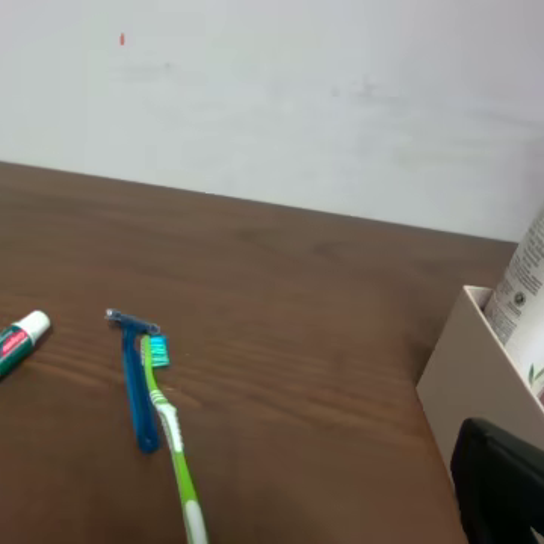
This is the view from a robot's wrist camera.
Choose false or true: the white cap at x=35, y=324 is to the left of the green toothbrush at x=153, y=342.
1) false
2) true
2
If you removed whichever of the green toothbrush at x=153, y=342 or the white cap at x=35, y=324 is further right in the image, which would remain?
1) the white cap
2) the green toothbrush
1
